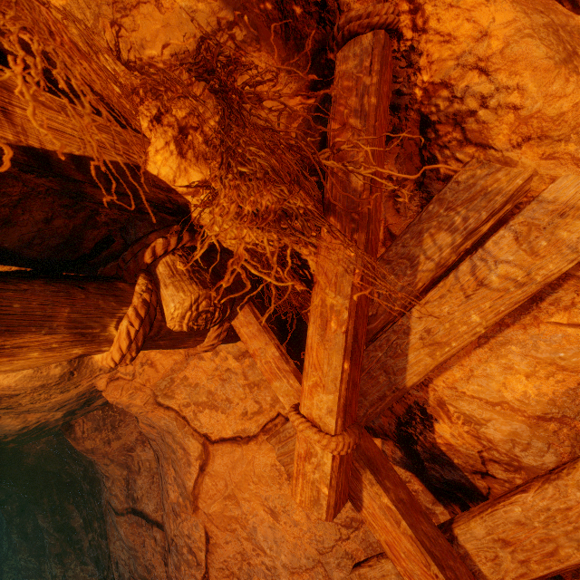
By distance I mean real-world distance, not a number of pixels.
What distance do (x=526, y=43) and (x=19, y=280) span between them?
6.06 feet

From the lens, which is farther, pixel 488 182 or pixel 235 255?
pixel 488 182

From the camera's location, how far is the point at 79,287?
115 cm

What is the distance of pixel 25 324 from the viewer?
985 millimetres

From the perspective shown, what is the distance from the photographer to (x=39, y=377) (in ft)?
6.63

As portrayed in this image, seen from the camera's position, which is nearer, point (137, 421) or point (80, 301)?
point (80, 301)

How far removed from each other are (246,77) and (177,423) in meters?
2.40

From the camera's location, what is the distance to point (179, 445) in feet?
7.75

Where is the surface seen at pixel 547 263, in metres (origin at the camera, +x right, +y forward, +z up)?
(0.88, 0.99, 0.09)

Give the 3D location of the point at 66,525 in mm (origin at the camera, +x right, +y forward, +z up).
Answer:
(-3056, 3967, -3217)

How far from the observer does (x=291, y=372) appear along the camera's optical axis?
1.35 m

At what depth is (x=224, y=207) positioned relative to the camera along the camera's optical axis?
34.9 inches

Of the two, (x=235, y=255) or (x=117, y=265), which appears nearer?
(x=235, y=255)

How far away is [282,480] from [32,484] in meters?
4.14

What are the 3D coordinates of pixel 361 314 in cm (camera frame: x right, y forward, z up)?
(27, 110, -9)

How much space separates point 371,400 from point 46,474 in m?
4.90

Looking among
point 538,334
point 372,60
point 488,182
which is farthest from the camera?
point 538,334

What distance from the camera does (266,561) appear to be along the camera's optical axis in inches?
77.5

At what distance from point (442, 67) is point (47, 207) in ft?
5.85

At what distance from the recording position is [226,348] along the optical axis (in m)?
2.21

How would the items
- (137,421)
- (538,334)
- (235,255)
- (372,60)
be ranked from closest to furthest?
(235,255) → (372,60) → (538,334) → (137,421)

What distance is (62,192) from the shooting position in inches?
53.1

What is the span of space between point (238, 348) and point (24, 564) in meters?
5.65
